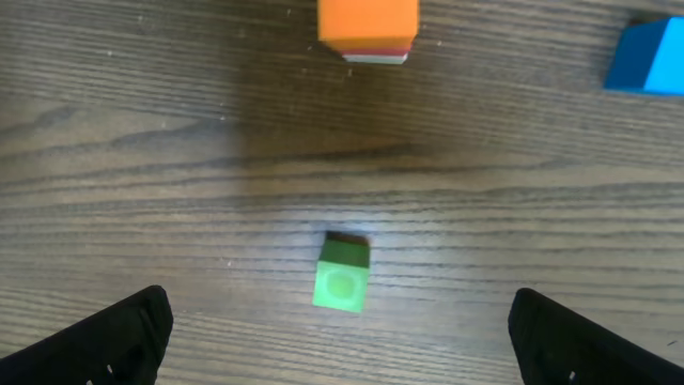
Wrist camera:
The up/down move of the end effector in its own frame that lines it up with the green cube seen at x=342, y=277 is 0.043 meters down.
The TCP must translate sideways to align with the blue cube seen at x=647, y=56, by 0.119 meters right.
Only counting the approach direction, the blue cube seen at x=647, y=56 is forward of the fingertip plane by 0.076 meters.
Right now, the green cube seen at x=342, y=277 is 0.073 meters from the gripper tips.
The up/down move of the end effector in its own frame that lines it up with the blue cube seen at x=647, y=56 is 0.058 meters up.
